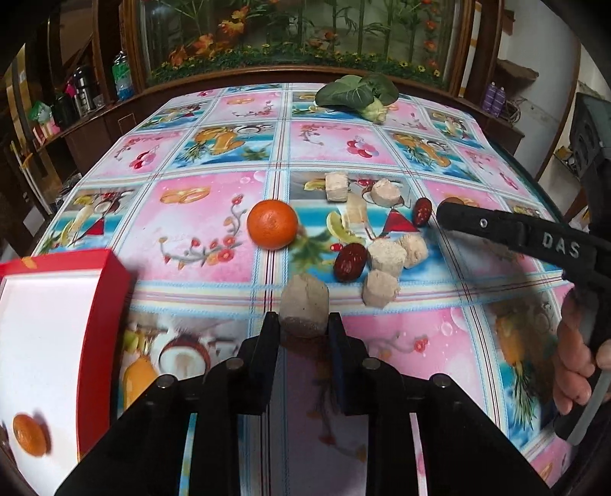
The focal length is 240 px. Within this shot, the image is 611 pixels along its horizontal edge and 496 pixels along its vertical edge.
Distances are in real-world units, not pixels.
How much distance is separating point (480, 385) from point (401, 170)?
0.228 metres

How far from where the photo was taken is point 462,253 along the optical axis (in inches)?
6.69

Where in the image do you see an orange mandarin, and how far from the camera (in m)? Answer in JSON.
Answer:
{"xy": [272, 224], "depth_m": 0.144}

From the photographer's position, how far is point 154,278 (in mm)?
145

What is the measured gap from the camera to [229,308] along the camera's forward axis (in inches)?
5.35

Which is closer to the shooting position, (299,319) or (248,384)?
(248,384)

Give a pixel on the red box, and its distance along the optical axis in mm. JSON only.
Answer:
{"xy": [111, 305], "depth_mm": 106}

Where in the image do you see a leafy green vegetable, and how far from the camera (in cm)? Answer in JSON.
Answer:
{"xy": [357, 94], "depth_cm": 31.0}

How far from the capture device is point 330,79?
3.035ft

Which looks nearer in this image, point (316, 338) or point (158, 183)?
point (316, 338)

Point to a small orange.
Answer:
(29, 435)

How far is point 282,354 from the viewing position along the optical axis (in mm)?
120

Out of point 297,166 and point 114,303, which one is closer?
point 114,303

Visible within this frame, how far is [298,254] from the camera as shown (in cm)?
16.3

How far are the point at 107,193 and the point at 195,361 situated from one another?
23.8 centimetres

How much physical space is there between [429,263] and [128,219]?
0.269 meters

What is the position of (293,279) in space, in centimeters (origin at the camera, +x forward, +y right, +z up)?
(12.4, -0.5, -1.1)

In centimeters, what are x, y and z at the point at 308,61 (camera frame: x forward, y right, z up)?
(89.3, 3.1, 100.7)

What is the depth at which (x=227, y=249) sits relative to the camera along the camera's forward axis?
0.163 m

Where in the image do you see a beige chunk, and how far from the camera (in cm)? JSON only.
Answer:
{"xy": [304, 309], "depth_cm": 11.4}

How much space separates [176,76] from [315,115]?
113.5cm

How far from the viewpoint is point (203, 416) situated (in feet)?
0.171
